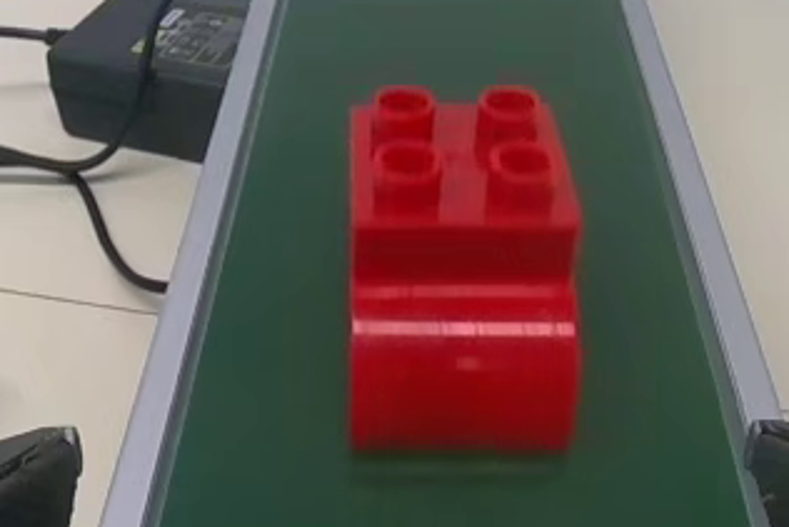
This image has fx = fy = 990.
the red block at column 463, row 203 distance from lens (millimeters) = 133
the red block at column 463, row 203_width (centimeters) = 3
